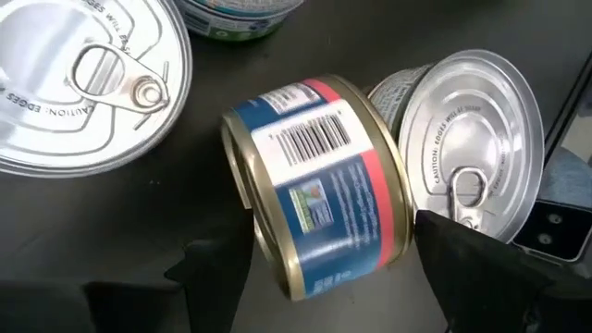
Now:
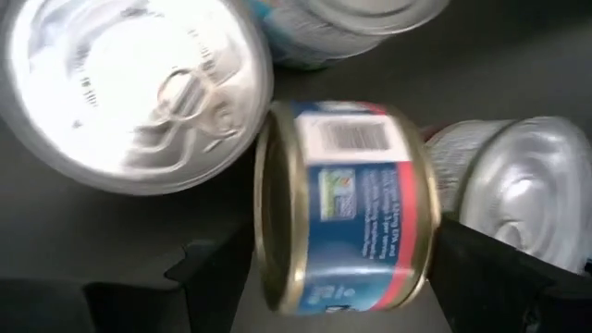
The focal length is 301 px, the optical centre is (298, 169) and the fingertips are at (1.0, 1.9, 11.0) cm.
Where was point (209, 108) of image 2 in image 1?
[130, 84]
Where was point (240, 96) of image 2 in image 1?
[162, 69]
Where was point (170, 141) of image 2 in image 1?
[92, 122]
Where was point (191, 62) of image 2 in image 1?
[101, 36]
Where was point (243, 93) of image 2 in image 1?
[165, 65]
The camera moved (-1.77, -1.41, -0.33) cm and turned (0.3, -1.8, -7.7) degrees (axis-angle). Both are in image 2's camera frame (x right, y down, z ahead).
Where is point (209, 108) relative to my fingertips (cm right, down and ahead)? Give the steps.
Match in image 1: (130, 84)
Lens distortion: small
Without the rotation = (130, 84) rotated by (-0.3, 1.8, 7.7) degrees = (155, 66)
Disparity in x = 155 − 209 = -54 px
Pixels from centre = 155 − 298 = -143 px
Depth = (focal length × move right − pixels from centre × move ahead) / disparity = (301 × (-1.77) − (-143) × (-0.33)) / (-54) = (-532.77 − 47.19) / (-54) = -579.96 / (-54) = 10.7 cm
Right of the camera = (x − centre x) × depth / focal length = (209 − 298) × 10.7 / 301 = -3.2 cm
Down from the camera = (y − centre y) × depth / focal length = (108 − 169) × 10.7 / 301 = -2.2 cm
From the fingertips = (right, down, depth) − fingertips = (-3.2, -2.2, 10.7) − (1.0, 1.9, 11.0) = (-4.2, -4.1, -0.3) cm
Between the fingers? no
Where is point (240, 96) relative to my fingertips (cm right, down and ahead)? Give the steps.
Match in image 1: (162, 69)
Lens distortion: small
Without the rotation = (162, 69) rotated by (-0.3, 1.8, 7.7) degrees = (188, 56)
Disparity in x = 188 − 240 = -52 px
Pixels from centre = 188 − 298 = -110 px
Depth = (focal length × move right − pixels from centre × move ahead) / disparity = (301 × (-1.77) − (-110) × (-0.33)) / (-52) = (-532.77 − 36.3) / (-52) = -569.07 / (-52) = 10.9 cm
Right of the camera = (x − centre x) × depth / focal length = (240 − 298) × 10.9 / 301 = -2.1 cm
Down from the camera = (y − centre y) × depth / focal length = (96 − 169) × 10.9 / 301 = -2.6 cm
From the fingertips = (right, down, depth) − fingertips = (-2.1, -2.6, 10.9) − (1.0, 1.9, 11.0) = (-3.1, -4.5, -0.1) cm
Between the fingers? no
